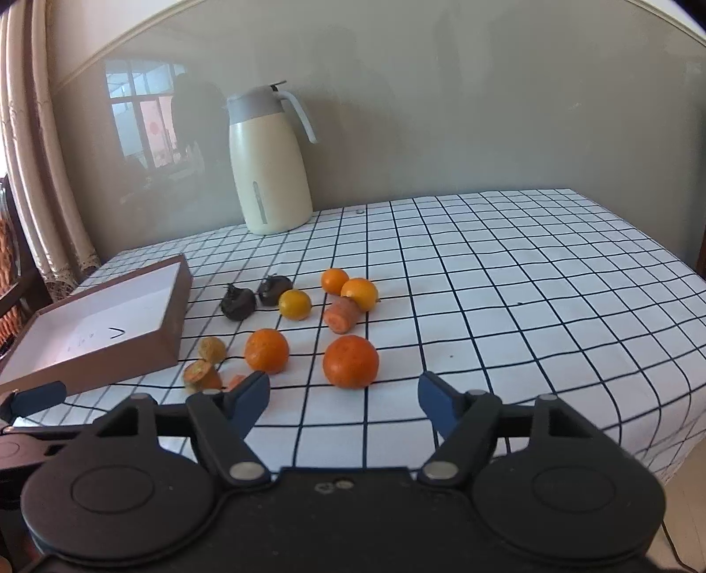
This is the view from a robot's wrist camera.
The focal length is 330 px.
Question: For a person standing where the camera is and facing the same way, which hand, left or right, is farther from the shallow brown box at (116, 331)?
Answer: Right

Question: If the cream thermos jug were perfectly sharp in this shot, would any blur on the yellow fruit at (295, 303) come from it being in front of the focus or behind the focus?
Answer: In front of the focus

